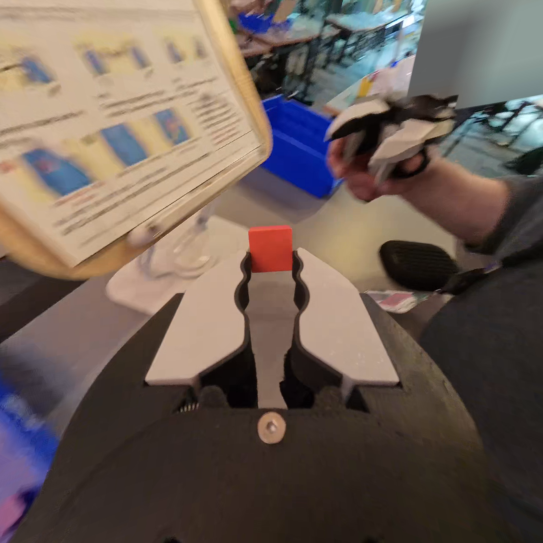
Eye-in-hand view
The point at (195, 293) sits 9.3 cm from the camera.
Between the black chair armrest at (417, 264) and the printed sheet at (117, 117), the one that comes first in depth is the printed sheet.
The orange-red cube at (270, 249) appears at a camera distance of 13.4 cm.
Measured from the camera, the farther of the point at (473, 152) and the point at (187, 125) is the point at (473, 152).
